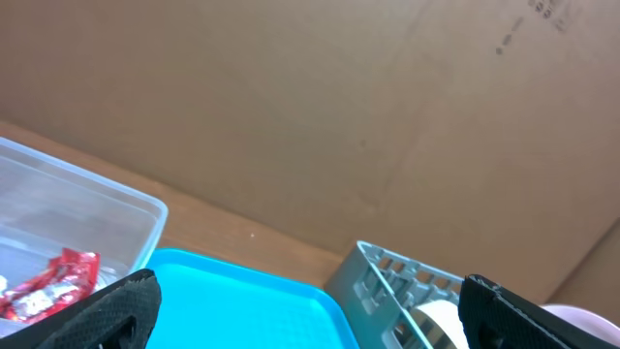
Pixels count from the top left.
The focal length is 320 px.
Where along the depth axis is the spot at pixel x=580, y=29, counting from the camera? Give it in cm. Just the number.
63.4
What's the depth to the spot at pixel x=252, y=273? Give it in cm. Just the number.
46.5
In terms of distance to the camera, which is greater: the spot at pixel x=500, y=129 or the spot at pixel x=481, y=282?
spot at pixel x=500, y=129
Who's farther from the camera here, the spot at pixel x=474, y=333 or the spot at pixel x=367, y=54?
spot at pixel x=367, y=54
